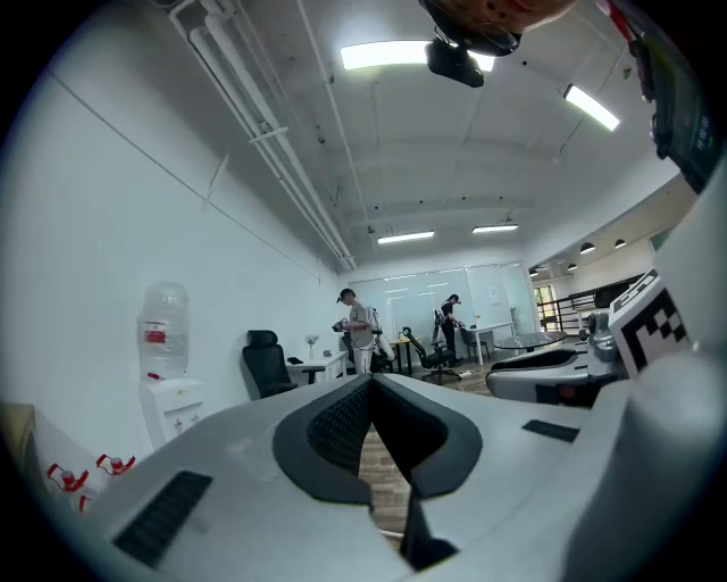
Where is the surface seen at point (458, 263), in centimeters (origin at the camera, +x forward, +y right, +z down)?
(434.2, 246.4, -70.6)

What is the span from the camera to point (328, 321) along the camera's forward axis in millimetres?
3451

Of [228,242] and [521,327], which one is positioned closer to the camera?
[228,242]

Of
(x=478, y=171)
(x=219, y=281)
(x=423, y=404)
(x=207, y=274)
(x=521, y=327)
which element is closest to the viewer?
(x=423, y=404)

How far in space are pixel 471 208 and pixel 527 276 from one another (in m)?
2.71

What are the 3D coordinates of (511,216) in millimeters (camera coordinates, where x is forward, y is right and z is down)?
(3745, 4001, -2020)

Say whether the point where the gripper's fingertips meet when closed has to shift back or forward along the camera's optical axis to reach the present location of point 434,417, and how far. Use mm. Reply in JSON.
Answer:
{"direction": "back", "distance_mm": 57}

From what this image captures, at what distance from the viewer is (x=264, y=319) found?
159.7cm

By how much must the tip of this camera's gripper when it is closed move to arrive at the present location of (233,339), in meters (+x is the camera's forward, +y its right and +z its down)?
(1.052, -1.101, 0.357)

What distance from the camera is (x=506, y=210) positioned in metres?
3.51

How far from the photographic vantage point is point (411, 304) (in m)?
4.30

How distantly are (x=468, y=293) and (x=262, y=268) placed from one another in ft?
14.79

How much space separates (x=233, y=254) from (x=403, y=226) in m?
3.84

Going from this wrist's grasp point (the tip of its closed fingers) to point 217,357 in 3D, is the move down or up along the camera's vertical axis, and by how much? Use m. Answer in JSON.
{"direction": "down", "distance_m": 0.450}

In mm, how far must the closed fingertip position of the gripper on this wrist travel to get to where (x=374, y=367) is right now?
3110

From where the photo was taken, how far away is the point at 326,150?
219.8 centimetres

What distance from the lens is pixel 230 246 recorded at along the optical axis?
122.9 cm

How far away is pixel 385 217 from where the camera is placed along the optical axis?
3741 mm

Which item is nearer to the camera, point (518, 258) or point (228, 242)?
point (228, 242)

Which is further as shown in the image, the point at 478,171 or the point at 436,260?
the point at 436,260

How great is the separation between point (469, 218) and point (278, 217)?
440.6 cm

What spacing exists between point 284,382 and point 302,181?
6.796ft

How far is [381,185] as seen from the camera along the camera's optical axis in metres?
3.07

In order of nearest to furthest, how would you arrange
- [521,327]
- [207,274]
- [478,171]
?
[207,274] < [478,171] < [521,327]

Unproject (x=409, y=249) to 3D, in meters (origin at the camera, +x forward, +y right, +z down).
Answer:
(4.595, 1.148, -1.091)

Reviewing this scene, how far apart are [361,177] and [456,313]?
12.348ft

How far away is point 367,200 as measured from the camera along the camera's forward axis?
3.46 m
